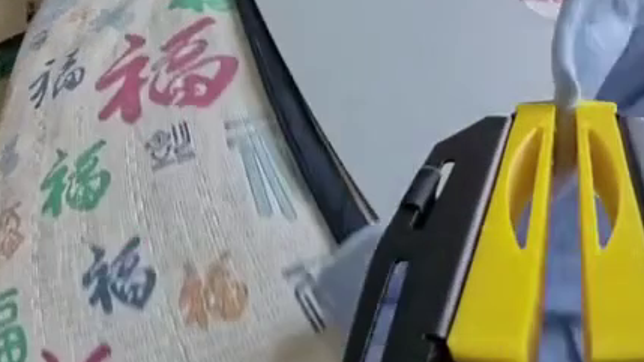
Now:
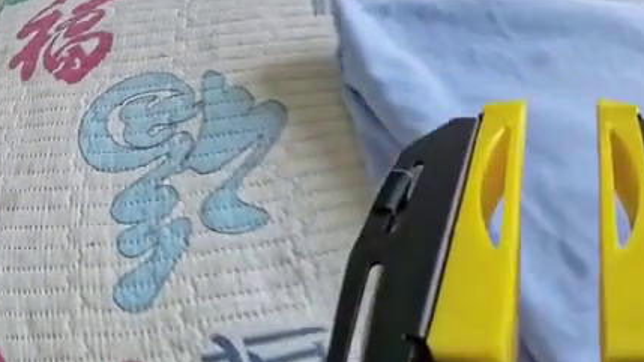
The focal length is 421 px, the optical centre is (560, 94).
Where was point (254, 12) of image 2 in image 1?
[255, 353]
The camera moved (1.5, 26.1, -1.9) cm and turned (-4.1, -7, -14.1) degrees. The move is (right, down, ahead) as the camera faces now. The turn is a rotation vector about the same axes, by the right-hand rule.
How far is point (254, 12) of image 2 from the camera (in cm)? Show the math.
In image 1: (255, 353)
Lens distortion: too large to triangulate
Depth: about 40.2 cm
